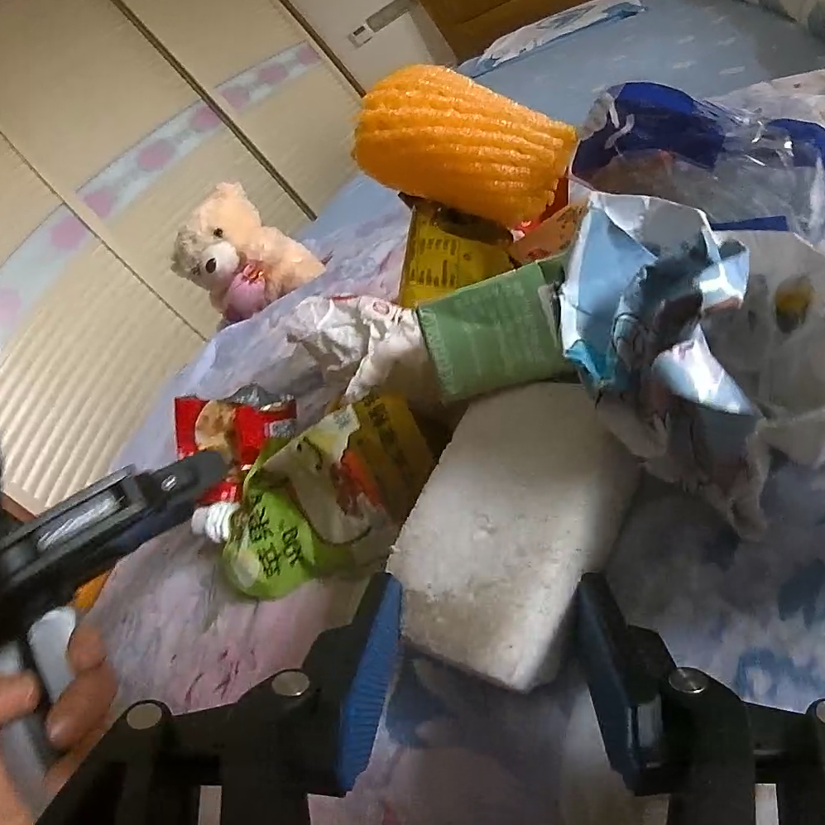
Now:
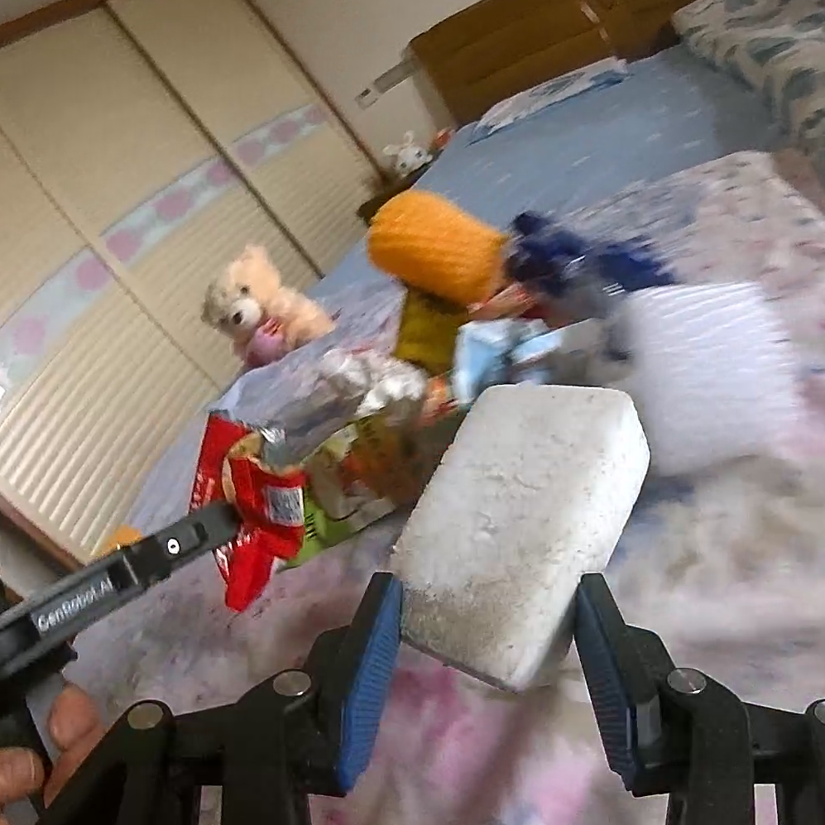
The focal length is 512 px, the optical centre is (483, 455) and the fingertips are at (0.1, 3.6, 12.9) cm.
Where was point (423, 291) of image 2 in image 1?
[440, 207]
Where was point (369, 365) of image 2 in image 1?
[364, 317]
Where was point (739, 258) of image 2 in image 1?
out of view
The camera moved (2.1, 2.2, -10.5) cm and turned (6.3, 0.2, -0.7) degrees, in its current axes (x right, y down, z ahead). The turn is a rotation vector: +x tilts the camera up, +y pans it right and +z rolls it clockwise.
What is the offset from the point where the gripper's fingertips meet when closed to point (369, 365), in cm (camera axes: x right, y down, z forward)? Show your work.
Same point in image 1: (364, 317)
Lens distortion: too large to triangulate
Estimated depth: about 29.8 cm
Right of the camera: about -6.8 cm
Down from the camera: about -5.4 cm
From the fingertips = (right, down, depth) - fingertips = (-6.8, -5.4, 29.8) - (0.1, 3.6, 12.9) = (-6.9, -9.0, 16.9) cm
Between the fingers? no
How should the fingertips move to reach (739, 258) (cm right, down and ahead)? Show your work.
Same point in image 1: out of view, so can't triangulate
Estimated depth: about 25.6 cm
Right of the camera: about 14.9 cm
Down from the camera: about -11.5 cm
From the fingertips = (right, down, depth) - fingertips = (14.9, -11.5, 25.6) - (0.1, 3.6, 12.9) = (14.8, -15.1, 12.7) cm
Between the fingers? no
